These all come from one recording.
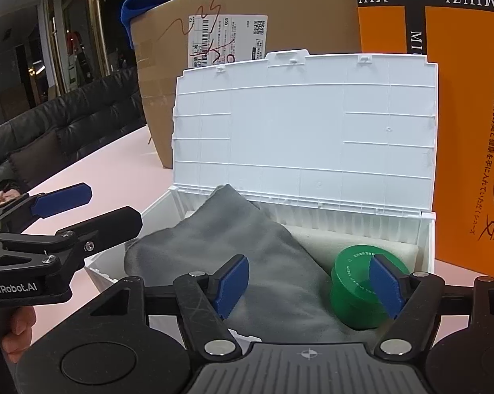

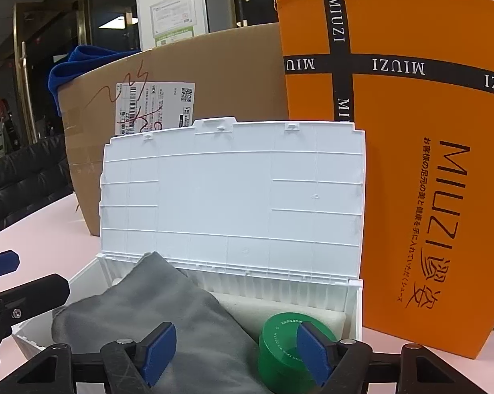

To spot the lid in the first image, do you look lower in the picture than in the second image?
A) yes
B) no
B) no
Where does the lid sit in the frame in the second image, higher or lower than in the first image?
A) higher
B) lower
B) lower
